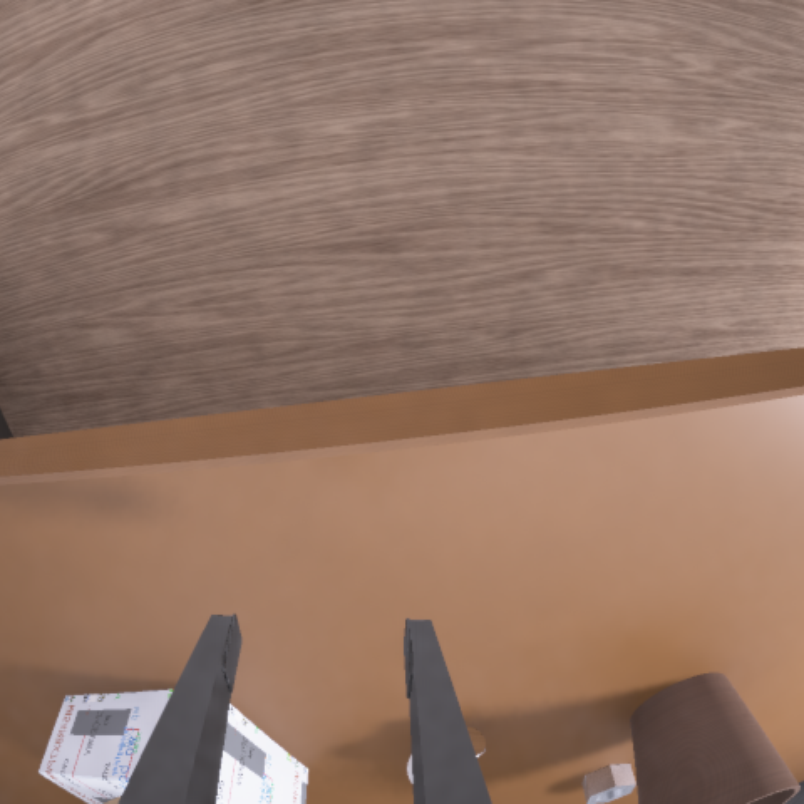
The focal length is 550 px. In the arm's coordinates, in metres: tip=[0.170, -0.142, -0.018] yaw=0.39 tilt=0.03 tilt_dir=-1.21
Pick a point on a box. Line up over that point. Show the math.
Box: pixel (121, 731)
Going straight down, the gripper lands at: (329, 522)
Offset right in the image ≈ -0.099 m
Offset up in the image ≈ -0.120 m
Image right, in the arm's axes = (cos(yaw), sin(yaw)) = (cos(0.39), sin(0.39)) = (0.925, 0.380)
Image up, in the arm's axes = (-sin(yaw), cos(yaw)) = (-0.380, 0.925)
Move = offset right * image right + offset up * image up = -0.099 * (0.925, 0.380) + (-0.120) * (-0.380, 0.925) = (-0.046, -0.149) m
Goal = tip + move = (0.170, -0.142) + (-0.046, -0.149) = (0.124, -0.291) m
Distance to move = sqrt((-0.046)^2 + (-0.149)^2) = 0.156 m
Lined up already (within 0.02 m)? 0.156 >= 0.02, so no
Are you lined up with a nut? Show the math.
Nut: pixel (608, 781)
Going straight down, the gripper lands at: (329, 522)
Offset right in the image ≈ 0.172 m
Offset up in the image ≈ -0.232 m
Image right, in the arm's axes = (cos(yaw), sin(yaw)) = (cos(0.39), sin(0.39)) = (0.925, 0.380)
Image up, in the arm's axes = (-sin(yaw), cos(yaw)) = (-0.380, 0.925)
Move = offset right * image right + offset up * image up = 0.172 * (0.925, 0.380) + (-0.232) * (-0.380, 0.925) = (0.247, -0.149) m
Goal = tip + move = (0.170, -0.142) + (0.247, -0.149) = (0.417, -0.291) m
Distance to move = sqrt(0.247^2 + (-0.149)^2) = 0.288 m
Lined up (within 0.02 m)? 0.288 >= 0.02, so no
